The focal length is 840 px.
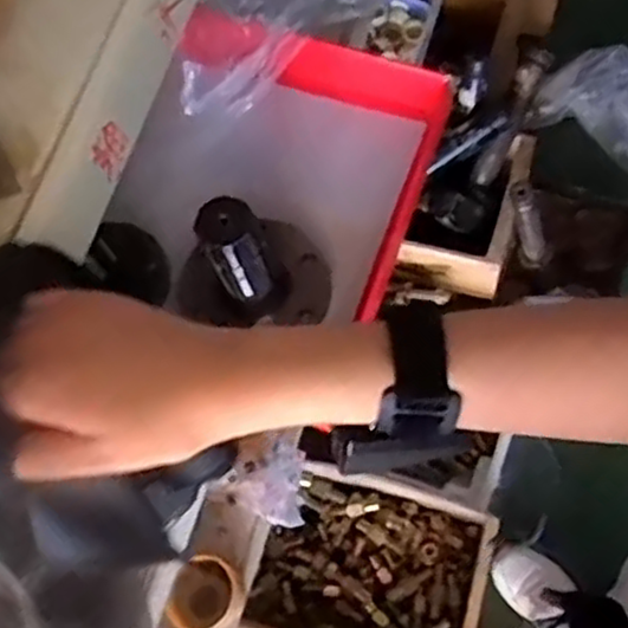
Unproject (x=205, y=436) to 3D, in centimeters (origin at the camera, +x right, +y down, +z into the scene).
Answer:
(-4.6, 5.5, 37.7)

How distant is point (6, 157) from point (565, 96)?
133.9 centimetres

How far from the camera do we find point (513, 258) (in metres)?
1.432

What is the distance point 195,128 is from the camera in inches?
31.51

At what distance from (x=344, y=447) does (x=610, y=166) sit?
132.2 cm

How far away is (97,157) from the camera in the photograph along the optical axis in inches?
17.67

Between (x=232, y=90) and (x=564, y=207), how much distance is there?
2.756 feet

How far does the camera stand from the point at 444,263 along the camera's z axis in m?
1.337

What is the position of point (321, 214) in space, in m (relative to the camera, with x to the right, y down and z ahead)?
(0.010, -0.096, 0.830)

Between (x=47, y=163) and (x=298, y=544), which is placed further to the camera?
(x=298, y=544)

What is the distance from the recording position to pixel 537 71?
1.311 m

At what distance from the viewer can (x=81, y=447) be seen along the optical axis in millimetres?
368

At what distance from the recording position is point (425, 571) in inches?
48.99

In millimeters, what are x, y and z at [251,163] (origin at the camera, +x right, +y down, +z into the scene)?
(-55, -140, 813)

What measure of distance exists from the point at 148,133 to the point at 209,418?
48.2 centimetres

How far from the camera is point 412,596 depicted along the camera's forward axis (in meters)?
1.229

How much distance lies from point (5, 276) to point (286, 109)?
45.2 centimetres

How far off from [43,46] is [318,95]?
0.389 meters

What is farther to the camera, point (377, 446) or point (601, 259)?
point (601, 259)

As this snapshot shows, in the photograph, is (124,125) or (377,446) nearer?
(377,446)

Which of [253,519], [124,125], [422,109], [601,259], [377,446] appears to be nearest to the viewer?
[377,446]

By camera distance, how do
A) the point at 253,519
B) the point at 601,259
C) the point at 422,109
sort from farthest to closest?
the point at 601,259
the point at 253,519
the point at 422,109

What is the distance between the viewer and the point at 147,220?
818 millimetres
